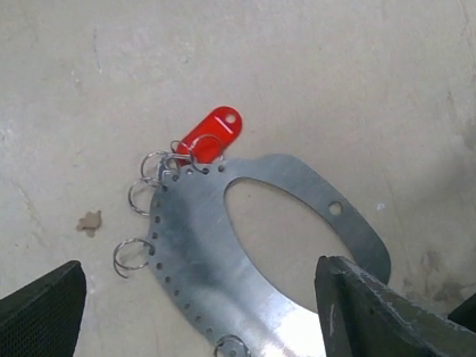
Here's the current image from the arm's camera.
Input: how long is the red-tagged key
Output: approximately 1.6 inches
Input: How much is the width of the red-tagged key?
Output: approximately 0.9 inches
Input: Tell me the distance from the camera to the red-tagged key.
Output: approximately 12.1 inches
